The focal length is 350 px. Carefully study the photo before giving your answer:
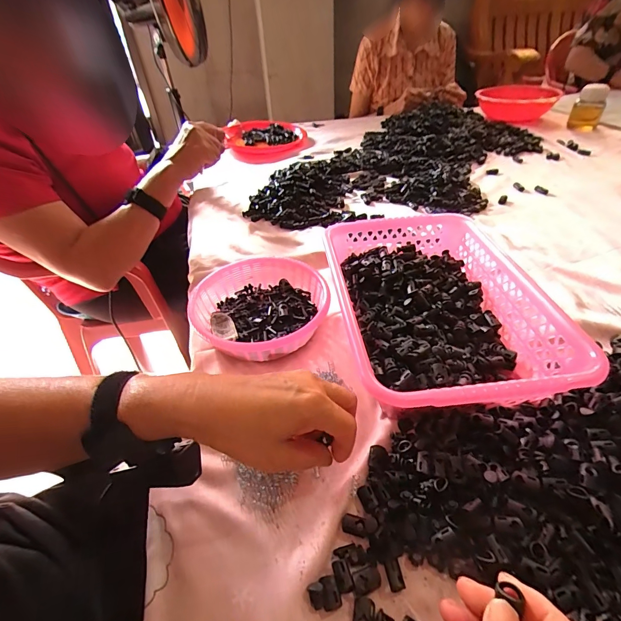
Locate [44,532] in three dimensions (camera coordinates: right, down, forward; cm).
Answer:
(-24.6, 20.6, 32.3)

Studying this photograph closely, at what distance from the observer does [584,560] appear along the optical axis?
24.6cm

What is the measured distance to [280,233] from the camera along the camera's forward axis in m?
0.638

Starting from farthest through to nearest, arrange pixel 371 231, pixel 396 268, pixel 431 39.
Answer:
pixel 431 39, pixel 371 231, pixel 396 268

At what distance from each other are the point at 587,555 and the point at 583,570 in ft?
0.052

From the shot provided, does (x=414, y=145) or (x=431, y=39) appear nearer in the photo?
(x=414, y=145)

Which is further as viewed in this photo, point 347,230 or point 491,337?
point 347,230

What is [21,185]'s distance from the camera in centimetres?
50.4

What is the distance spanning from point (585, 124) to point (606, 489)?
1156mm

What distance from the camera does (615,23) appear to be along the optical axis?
4.286ft

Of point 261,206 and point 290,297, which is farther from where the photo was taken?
point 261,206

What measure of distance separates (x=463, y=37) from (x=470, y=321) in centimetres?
255.3

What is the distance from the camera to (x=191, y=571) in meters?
0.268

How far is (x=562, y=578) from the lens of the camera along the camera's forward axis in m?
0.244

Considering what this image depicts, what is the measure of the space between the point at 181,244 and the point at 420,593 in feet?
2.176

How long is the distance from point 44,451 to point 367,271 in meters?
0.371

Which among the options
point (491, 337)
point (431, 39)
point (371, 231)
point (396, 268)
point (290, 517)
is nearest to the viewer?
point (290, 517)

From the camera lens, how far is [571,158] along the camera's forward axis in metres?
0.863

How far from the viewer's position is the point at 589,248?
0.558 m

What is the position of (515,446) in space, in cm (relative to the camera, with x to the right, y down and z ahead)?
(18.0, 11.9, 30.7)

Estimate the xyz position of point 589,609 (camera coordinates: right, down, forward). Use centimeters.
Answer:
(18.6, 19.9, 23.3)

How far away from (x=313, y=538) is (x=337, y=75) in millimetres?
2641

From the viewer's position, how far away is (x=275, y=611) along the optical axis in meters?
0.241
